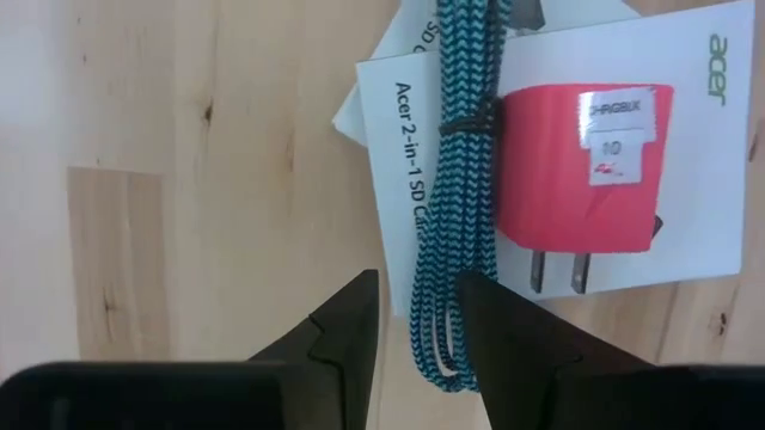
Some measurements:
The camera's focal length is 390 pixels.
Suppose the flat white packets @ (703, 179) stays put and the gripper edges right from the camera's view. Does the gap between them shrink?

yes

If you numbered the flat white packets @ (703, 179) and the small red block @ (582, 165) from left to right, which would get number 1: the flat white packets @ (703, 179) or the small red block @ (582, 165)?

the small red block

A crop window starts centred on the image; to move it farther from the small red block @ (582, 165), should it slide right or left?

left

